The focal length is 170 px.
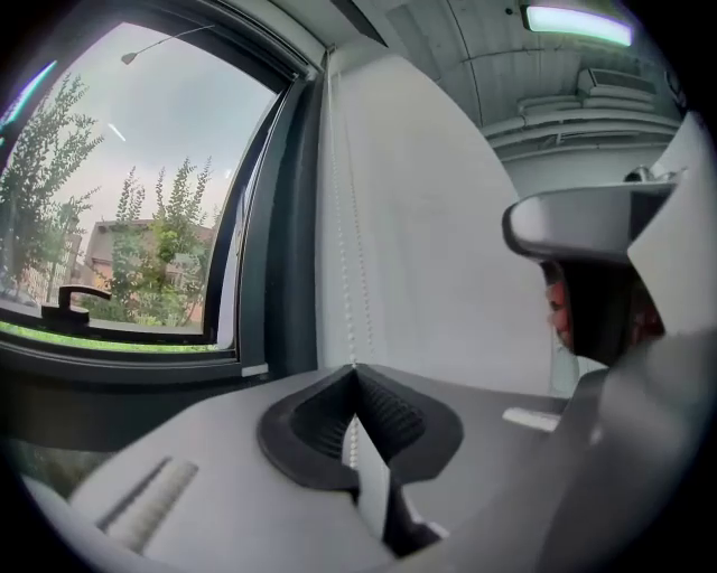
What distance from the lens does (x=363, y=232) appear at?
185 mm

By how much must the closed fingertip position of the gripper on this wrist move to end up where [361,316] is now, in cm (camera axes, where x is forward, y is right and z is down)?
(6.7, 0.0, -1.8)

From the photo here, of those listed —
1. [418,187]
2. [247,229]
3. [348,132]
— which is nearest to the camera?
[418,187]

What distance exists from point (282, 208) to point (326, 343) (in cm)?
19.0

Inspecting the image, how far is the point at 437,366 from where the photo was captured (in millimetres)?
121

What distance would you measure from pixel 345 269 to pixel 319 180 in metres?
0.162

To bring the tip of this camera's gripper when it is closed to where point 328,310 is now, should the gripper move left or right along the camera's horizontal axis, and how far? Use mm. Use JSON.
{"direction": "left", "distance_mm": 38}

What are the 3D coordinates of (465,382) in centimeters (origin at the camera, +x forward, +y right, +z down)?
(10.6, 8.6, 7.7)

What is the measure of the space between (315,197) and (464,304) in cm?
24.0

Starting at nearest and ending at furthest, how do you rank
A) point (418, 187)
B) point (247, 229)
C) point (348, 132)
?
point (418, 187)
point (247, 229)
point (348, 132)

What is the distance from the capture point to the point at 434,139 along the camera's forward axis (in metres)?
0.138

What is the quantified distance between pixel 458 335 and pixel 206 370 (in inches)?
9.12

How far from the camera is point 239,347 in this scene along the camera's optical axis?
15.8cm

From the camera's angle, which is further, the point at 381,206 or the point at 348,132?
the point at 348,132

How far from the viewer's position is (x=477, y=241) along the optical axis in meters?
0.113

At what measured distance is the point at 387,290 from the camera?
162 millimetres

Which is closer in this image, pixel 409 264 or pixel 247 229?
pixel 409 264

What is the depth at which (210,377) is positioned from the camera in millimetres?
126

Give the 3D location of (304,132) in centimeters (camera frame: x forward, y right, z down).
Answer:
(24.9, -9.4, -28.5)

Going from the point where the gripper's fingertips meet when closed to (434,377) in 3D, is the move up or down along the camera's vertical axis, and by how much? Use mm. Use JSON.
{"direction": "down", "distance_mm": 25}

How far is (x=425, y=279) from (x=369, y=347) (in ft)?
0.282

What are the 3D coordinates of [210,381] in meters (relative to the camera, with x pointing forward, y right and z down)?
(0.129, -0.150, 0.103)

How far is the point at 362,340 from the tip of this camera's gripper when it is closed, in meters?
0.060

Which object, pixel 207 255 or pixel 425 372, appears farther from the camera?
pixel 207 255

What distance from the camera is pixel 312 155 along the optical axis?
250 millimetres

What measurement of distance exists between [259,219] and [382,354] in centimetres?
21.9

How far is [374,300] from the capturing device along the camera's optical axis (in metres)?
0.170
